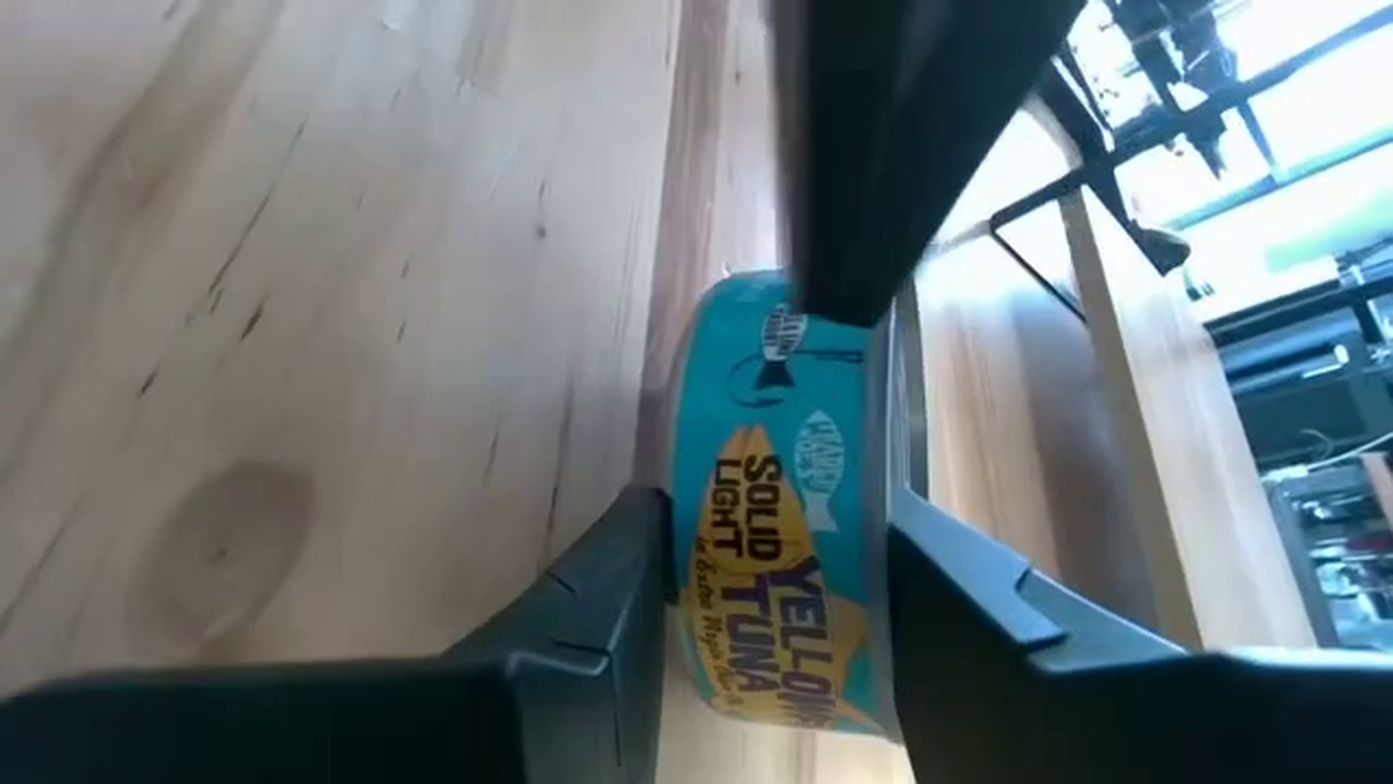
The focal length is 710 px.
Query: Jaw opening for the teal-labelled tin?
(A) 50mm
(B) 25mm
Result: (B) 25mm
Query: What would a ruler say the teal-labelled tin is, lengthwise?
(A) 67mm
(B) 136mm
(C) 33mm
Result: (A) 67mm
